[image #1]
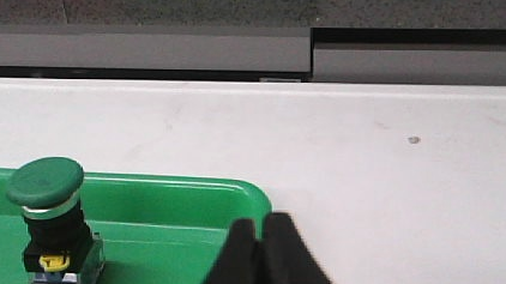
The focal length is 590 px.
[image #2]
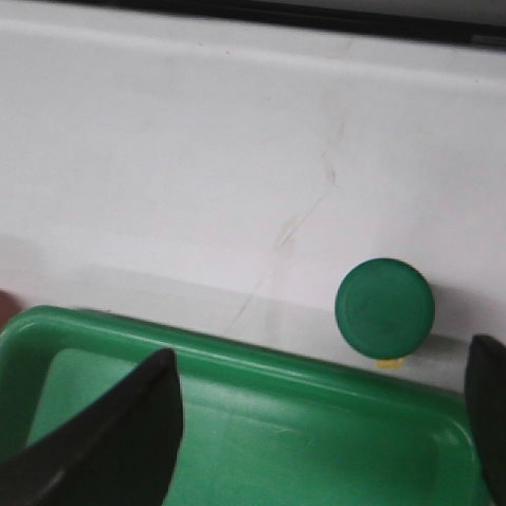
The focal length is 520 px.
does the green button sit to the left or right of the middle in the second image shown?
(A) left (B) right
B
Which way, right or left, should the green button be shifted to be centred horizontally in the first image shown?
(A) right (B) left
A
